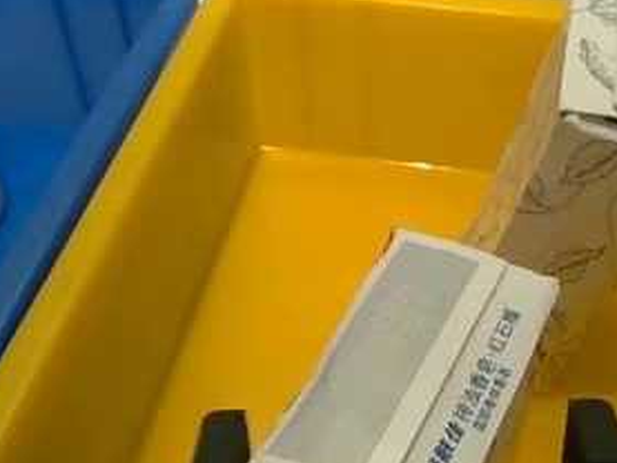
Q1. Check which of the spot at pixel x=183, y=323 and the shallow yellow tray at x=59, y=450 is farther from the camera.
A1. spot at pixel x=183, y=323

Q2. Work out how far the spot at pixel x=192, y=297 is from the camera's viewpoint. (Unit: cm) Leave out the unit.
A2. 28.2

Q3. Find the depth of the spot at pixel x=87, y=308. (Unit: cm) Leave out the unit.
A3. 20.8

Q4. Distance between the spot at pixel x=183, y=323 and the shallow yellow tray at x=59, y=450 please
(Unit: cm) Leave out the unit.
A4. 8.0

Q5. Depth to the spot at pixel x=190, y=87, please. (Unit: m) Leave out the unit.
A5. 0.265

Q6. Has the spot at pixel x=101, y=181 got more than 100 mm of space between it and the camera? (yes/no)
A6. yes

